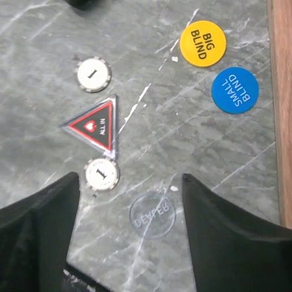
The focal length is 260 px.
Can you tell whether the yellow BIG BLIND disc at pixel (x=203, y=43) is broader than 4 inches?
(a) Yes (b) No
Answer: (b)
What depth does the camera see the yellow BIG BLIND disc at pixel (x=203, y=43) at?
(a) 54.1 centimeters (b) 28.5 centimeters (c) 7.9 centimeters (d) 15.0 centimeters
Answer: (b)
